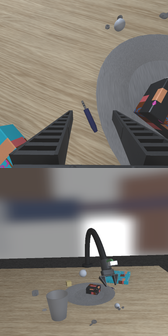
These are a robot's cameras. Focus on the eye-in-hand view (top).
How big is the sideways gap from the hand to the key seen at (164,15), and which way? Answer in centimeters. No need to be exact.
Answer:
right by 19 centimeters
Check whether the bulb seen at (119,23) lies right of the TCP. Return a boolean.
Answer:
true
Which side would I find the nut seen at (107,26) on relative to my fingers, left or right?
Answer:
right
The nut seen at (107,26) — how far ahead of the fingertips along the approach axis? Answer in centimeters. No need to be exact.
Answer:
13 centimeters
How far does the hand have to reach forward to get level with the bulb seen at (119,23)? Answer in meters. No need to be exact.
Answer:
0.11 meters
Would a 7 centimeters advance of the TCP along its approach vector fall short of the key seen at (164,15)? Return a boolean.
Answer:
true
